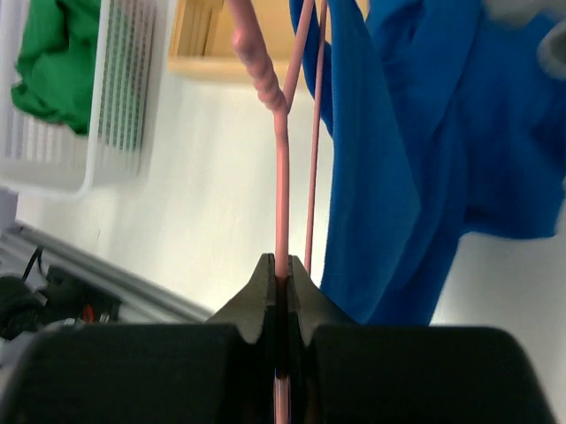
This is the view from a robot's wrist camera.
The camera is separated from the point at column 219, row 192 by 467 mm.
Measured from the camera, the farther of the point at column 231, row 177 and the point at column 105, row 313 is the point at column 105, row 313.
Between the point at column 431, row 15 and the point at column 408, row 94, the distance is 69 mm.
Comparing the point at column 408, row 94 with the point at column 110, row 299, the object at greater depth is the point at column 110, row 299.
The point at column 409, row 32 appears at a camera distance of 312 mm.
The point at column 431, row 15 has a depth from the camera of 296 mm.
